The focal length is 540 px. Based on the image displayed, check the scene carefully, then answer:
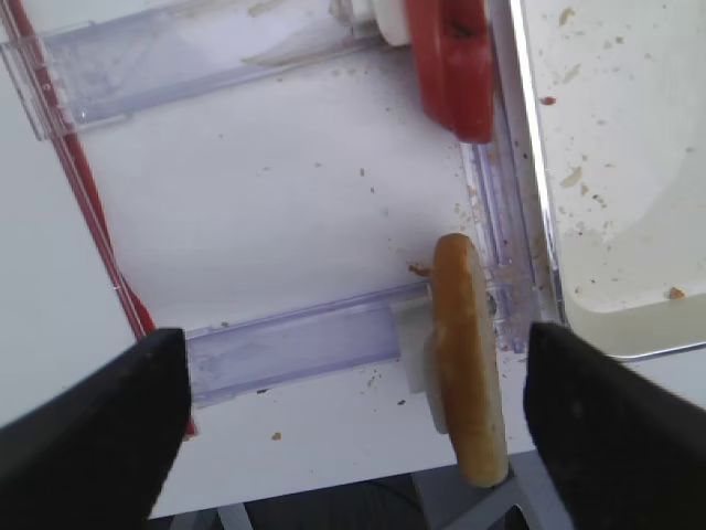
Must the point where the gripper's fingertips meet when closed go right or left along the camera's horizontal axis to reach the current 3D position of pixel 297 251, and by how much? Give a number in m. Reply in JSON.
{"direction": "left", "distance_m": 0.026}

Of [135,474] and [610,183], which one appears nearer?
[135,474]

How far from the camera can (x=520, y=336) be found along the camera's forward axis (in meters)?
0.251

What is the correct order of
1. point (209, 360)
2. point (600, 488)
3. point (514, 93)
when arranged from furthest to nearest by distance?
1. point (209, 360)
2. point (514, 93)
3. point (600, 488)

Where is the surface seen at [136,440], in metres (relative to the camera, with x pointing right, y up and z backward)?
(-0.038, -0.035, -0.095)

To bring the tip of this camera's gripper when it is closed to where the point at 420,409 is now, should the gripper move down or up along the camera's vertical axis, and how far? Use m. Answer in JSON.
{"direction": "down", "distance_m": 0.056}

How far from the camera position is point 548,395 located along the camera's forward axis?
108mm

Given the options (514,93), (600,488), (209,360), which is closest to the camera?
(600,488)

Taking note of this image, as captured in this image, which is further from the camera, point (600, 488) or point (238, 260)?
point (238, 260)

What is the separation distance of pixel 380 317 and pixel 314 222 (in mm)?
54

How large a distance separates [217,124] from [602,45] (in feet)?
0.508

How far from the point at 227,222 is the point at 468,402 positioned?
0.429ft

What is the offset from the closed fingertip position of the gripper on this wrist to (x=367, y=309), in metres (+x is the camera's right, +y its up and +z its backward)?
(0.005, -0.005, -0.128)

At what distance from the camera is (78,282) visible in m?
0.249

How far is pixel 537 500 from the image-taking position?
0.479 m

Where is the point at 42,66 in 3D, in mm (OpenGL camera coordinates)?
(-125, 69, -218)

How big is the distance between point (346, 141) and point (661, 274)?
14.9 centimetres

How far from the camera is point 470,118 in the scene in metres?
0.174

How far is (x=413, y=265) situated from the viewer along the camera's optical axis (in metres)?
0.242

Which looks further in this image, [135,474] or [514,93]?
[514,93]

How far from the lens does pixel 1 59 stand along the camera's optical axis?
0.218 meters

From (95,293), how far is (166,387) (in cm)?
16.5

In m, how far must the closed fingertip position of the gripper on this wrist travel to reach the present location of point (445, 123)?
0.094

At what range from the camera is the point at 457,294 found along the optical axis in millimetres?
166

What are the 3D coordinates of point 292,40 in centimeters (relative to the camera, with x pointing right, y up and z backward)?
(-2.4, 7.8, -21.3)

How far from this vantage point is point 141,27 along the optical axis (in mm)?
213

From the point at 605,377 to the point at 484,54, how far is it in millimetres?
104
